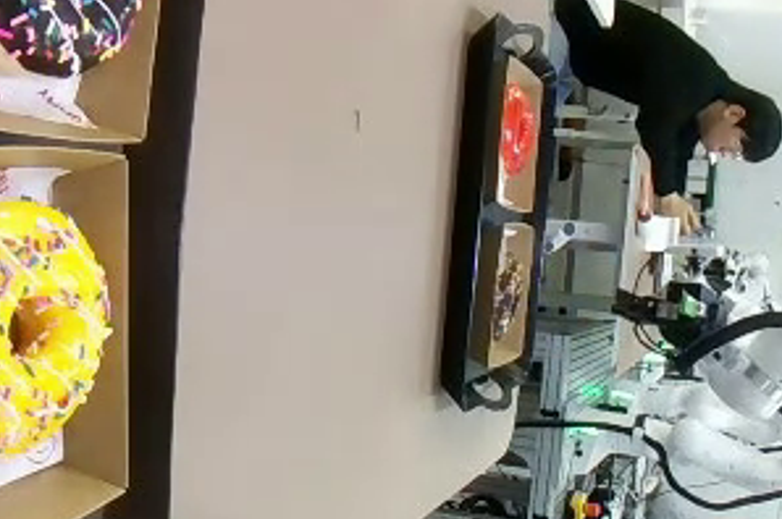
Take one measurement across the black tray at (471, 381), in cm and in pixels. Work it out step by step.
Physical span ~ 41.7 cm
Edge pixels: (485, 404), (517, 25)
Apparent span = sqrt((517 - 485)**2 + (404 - 25)**2) = 380 px
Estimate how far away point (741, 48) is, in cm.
439.5
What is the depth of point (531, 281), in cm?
105.7
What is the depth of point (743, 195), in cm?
460.6
